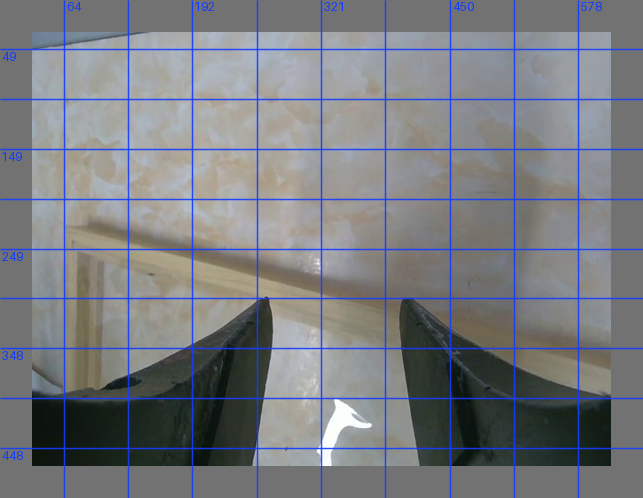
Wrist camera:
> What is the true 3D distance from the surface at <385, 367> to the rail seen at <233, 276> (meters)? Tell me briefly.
Somewhere around 0.095 m.
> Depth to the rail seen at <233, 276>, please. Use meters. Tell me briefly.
Around 0.218 m.
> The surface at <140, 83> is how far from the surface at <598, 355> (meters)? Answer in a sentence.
That's roughly 0.288 m.
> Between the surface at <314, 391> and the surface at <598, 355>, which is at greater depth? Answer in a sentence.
The surface at <314, 391> is more distant.
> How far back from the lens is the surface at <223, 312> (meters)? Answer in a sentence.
The depth is 0.233 m.
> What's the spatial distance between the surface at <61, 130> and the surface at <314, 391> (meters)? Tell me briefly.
Estimated: 0.268 m.
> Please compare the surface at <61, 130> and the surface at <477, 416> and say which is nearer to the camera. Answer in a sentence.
The closer one is the surface at <477, 416>.
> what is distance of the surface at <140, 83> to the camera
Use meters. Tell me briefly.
Somewhere near 0.255 m.
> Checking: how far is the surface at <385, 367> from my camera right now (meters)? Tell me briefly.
Estimated at 0.184 m.
